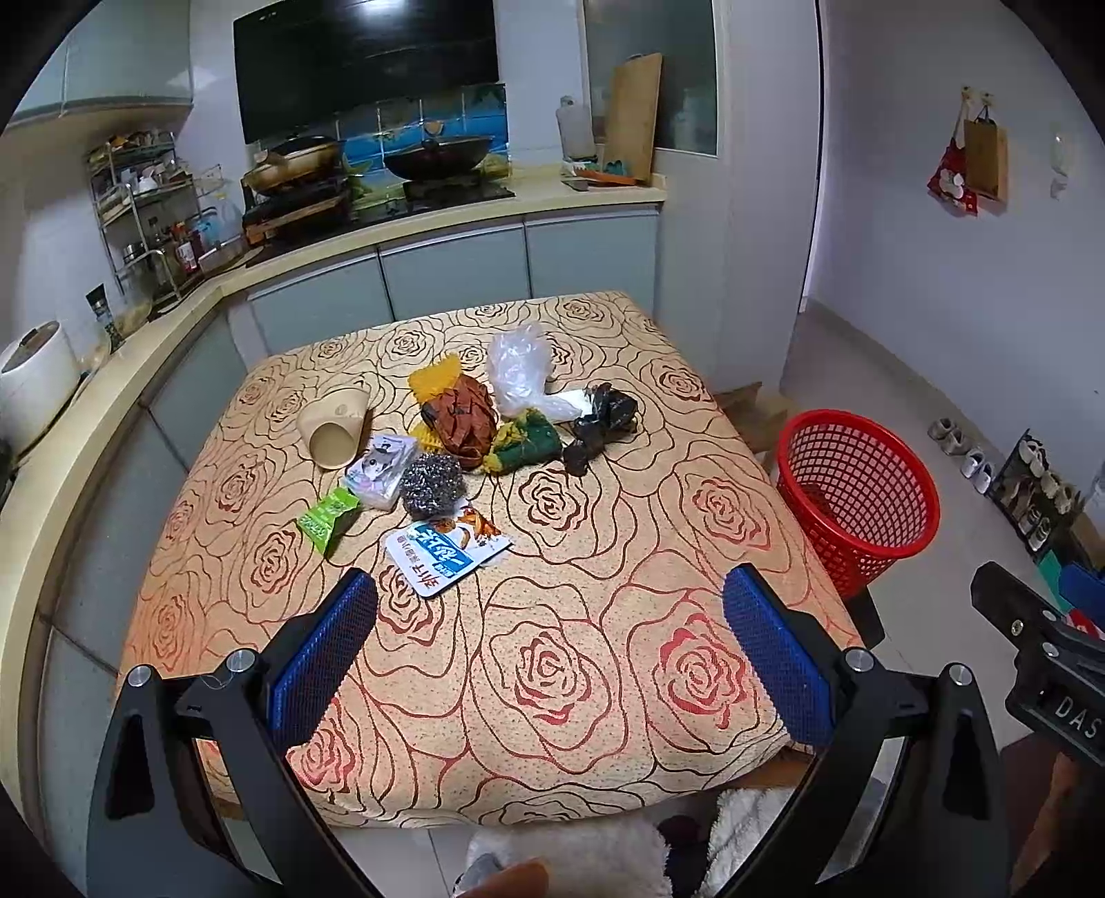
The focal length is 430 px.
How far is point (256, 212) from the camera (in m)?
0.774
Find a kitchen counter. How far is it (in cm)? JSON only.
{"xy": [443, 222], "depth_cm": 86.9}
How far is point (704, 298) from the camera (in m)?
0.971
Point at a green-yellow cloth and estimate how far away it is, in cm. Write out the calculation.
Position in the image: (529, 443)
Opposite edges: (489, 450), (557, 431)
Size in pixels = √((557 − 489)² + (450 − 431)²) = 71 px
Actual size ≈ 6.2 cm
Depth = focal length × actual size / size in pixels = 430 × 6.2 / 71 = 37.5 cm
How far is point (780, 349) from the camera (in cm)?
108.9
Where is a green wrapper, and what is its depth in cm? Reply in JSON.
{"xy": [329, 519], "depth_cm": 32.0}
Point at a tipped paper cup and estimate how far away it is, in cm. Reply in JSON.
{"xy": [337, 429], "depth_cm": 37.6}
